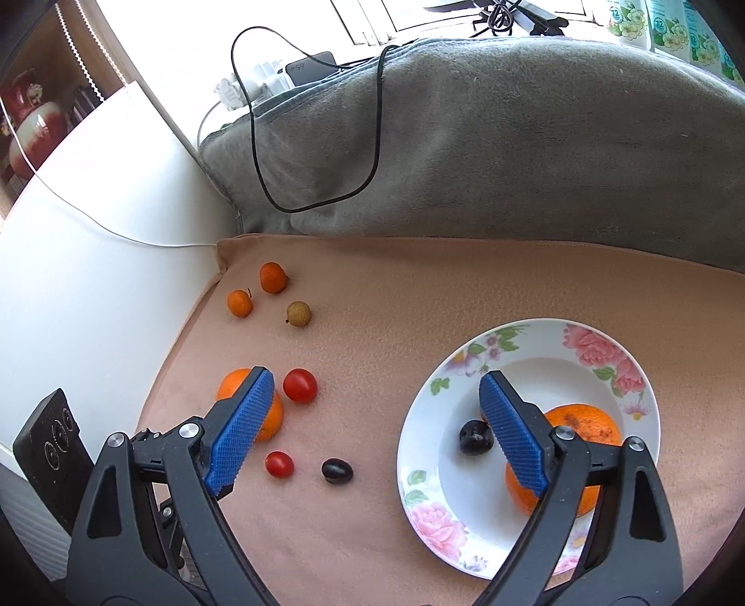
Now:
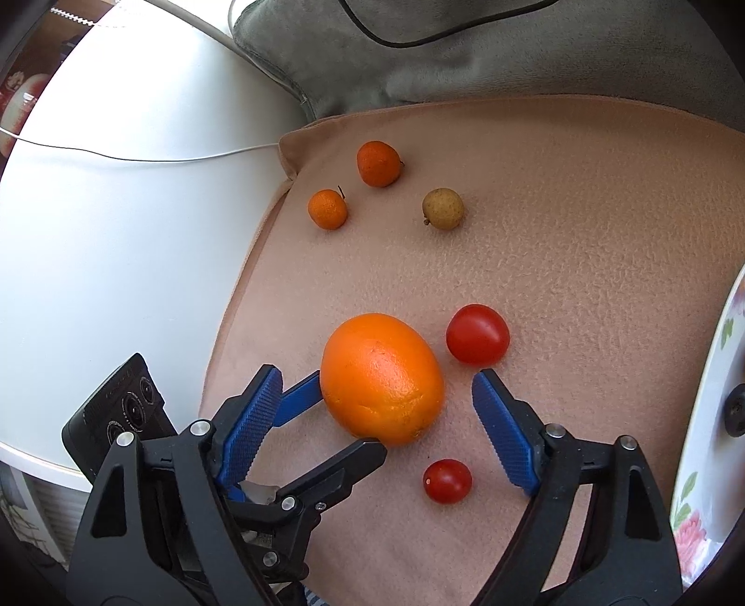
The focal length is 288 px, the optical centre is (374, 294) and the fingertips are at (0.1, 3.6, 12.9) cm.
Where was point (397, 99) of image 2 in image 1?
[295, 229]
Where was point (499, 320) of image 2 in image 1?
[312, 378]
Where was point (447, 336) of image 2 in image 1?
[283, 385]
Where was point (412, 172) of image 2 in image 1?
[292, 286]
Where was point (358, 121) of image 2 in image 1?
[270, 240]
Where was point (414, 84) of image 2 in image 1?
[304, 221]
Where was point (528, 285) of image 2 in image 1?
[333, 361]
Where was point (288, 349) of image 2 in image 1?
[203, 392]
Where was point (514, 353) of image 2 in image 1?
[321, 397]
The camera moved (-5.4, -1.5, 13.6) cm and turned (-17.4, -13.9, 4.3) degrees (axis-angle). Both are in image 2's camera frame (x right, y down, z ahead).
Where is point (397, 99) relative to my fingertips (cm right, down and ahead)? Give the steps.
Same point in image 1: (295, 229)
Lens distortion: too large to triangulate
Depth by eye ≈ 24.0 cm
Right of the camera ≈ 2.3 cm
Down from the camera ≈ -19.4 cm
From the fingertips = (right, down, depth) - fingertips = (2.3, -19.4, 24.0) - (0.1, 3.6, 12.9) = (2.2, -23.0, 11.1) cm
Between the fingers? no
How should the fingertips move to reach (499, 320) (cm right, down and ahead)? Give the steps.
Same point in image 1: (312, 378)
Lens distortion: too large to triangulate
Depth by eye ≈ 13.0 cm
Right of the camera ≈ 6.1 cm
Down from the camera ≈ 1.3 cm
From the fingertips = (right, down, depth) - fingertips = (6.1, 1.3, 13.0) - (0.1, 3.6, 12.9) = (6.0, -2.3, 0.1) cm
Between the fingers? no
